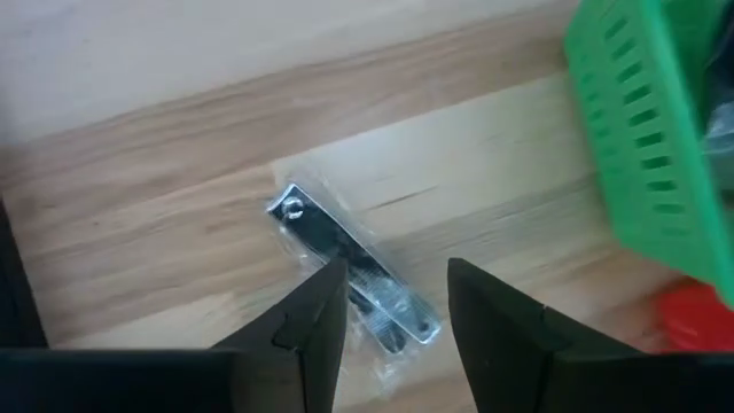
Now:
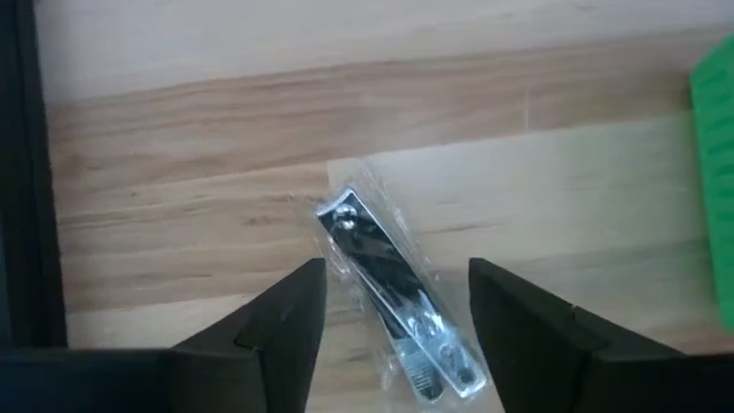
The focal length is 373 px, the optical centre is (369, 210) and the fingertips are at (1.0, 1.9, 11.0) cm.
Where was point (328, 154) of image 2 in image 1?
[271, 155]
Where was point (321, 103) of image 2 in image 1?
[256, 111]
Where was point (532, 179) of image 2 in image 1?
[450, 147]
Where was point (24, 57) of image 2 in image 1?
out of view
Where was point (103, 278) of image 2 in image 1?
[80, 304]
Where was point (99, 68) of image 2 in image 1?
[37, 110]
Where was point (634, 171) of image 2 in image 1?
[532, 126]
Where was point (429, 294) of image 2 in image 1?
[379, 262]
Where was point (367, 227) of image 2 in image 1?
[314, 214]
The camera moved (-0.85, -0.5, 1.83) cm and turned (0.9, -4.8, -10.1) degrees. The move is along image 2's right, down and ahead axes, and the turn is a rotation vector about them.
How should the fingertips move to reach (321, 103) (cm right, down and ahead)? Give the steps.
Match in image 1: (256, 111)
Lens distortion: small, but the parallax is too slight for a reliable depth
Estimated depth ≈ 14.0 cm
Right of the camera = (x - centre x) × depth / focal length = (321 - 369) × 14.0 / 373 = -1.8 cm
Down from the camera = (y - centre y) × depth / focal length = (103 - 210) × 14.0 / 373 = -4.0 cm
From the fingertips = (right, down, depth) - fingertips = (-1.8, -4.0, 14.0) - (1.0, 1.9, 11.0) = (-2.8, -5.9, 3.0) cm
Between the fingers? no
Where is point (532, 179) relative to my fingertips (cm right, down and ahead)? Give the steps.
Match in image 1: (450, 147)
Lens distortion: small
Without the rotation = (450, 147) rotated by (-0.9, 4.8, 10.1) degrees = (493, 170)
Parallax in x = 493 - 532 = -39 px
Pixels from centre = 493 - 369 = 124 px
Depth = (focal length × move right - pixels from centre × move ahead) / parallax = (373 × (-0.85) - 124 × 1.83) / (-39) = (-317.05 - 226.92) / (-39) = -543.97 / (-39) = 13.9 cm
Right of the camera = (x - centre x) × depth / focal length = (532 - 369) × 13.9 / 373 = 6.1 cm
Down from the camera = (y - centre y) × depth / focal length = (179 - 210) × 13.9 / 373 = -1.2 cm
From the fingertips = (right, down, depth) - fingertips = (6.1, -1.2, 13.9) - (1.0, 1.9, 11.0) = (5.1, -3.1, 2.9) cm
Between the fingers? no
